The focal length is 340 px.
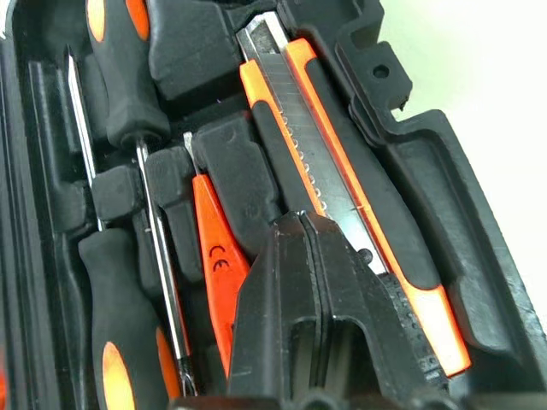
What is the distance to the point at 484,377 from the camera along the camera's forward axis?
0.092 m

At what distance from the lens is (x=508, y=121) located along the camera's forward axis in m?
0.118

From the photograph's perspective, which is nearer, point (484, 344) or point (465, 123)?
point (484, 344)

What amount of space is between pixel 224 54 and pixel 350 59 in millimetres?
49

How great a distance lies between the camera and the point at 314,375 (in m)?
0.062

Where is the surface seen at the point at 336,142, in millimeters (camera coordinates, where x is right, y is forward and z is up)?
(21, 111, 21)

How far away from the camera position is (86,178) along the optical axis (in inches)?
5.58

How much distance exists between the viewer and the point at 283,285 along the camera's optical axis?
64mm

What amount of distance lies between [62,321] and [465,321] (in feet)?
0.422

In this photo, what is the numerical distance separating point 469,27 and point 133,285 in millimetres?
158

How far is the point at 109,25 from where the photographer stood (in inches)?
5.46

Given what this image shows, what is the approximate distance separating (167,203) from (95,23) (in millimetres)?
87

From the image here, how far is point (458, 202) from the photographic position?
9.5cm

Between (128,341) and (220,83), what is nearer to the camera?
(128,341)

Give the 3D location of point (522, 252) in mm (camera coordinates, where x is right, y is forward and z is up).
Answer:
(81, 109, -15)

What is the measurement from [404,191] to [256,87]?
62mm

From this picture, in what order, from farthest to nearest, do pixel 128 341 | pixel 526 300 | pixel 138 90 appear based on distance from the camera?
pixel 138 90 → pixel 128 341 → pixel 526 300

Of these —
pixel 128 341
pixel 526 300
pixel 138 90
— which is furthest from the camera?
pixel 138 90

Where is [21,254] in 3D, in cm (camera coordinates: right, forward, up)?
(-9.2, 12.4, -1.8)

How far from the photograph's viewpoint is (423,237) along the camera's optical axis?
0.336 ft

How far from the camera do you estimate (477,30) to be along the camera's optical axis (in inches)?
5.02

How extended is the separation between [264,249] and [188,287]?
0.050m

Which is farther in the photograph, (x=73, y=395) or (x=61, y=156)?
(x=61, y=156)
